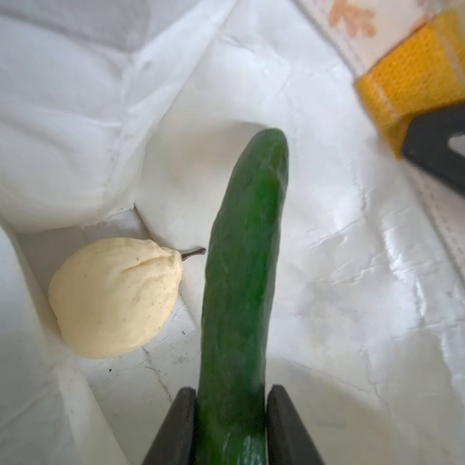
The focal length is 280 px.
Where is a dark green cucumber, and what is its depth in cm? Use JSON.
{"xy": [215, 463], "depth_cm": 7.6}
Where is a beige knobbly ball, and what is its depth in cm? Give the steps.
Position in the image: (113, 287)
Edges: (100, 240), (140, 346)
Size in pixels = sqrt((140 - 100)^2 + (346 - 240)^2) = 113 px
True size: about 7.0 cm
Depth = focal length * true size / size in pixels = 280 * 7.0 / 113 = 17.3 cm
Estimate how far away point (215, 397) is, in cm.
8.3
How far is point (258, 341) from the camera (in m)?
0.088
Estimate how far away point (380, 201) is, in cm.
12.2
